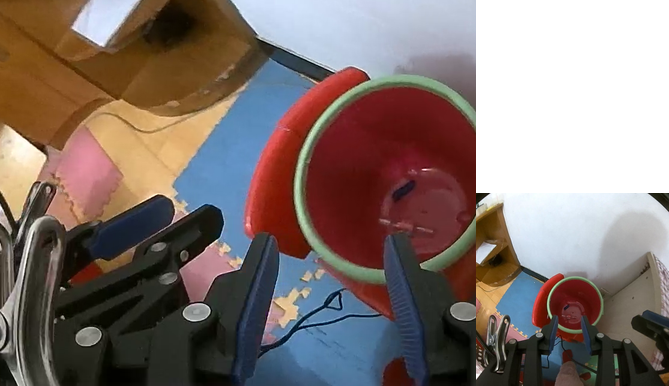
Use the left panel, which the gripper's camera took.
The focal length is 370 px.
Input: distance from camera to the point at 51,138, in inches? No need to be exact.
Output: Approx. 61 in
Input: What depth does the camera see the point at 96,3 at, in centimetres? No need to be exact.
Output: Approx. 93 cm
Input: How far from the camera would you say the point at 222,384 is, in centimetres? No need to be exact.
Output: Approx. 7 cm
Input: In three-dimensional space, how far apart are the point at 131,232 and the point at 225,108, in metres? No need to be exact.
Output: Approx. 1.01 m
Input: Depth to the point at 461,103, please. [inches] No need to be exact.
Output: Approx. 13 in
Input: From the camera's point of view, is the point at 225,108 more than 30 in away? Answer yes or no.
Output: Yes
